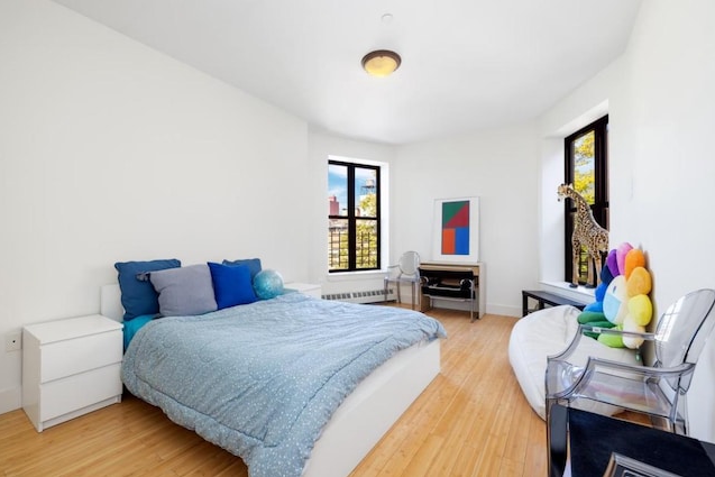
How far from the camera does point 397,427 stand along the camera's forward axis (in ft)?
6.29

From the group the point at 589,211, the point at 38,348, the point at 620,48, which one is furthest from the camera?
the point at 589,211

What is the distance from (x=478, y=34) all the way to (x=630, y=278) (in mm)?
2127

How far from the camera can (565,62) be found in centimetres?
293

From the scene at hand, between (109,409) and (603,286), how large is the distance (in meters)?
3.82

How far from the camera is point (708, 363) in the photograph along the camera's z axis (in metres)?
1.30

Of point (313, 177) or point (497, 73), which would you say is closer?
point (497, 73)

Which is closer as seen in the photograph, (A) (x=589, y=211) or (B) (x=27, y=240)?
(B) (x=27, y=240)

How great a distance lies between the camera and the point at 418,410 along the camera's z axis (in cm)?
211

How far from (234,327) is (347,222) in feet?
11.0

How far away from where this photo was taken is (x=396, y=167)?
5.62m

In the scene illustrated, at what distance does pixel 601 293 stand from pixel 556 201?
1.89m

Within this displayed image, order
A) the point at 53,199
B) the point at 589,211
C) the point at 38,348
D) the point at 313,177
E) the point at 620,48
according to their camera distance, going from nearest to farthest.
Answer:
1. the point at 38,348
2. the point at 53,199
3. the point at 620,48
4. the point at 589,211
5. the point at 313,177

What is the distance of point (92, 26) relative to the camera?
7.85 ft

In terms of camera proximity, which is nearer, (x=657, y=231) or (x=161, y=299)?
(x=657, y=231)

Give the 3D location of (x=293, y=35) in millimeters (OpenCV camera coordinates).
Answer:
(-515, -1640, 2539)

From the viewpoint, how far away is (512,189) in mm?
4573

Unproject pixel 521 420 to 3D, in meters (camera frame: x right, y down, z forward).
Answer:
(1.03, 1.14, 1.97)

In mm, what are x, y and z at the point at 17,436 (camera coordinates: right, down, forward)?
(-1940, 1127, 1793)

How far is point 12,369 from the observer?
2.04 m

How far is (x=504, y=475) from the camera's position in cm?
151

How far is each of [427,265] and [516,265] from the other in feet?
4.14

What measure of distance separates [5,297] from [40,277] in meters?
0.20
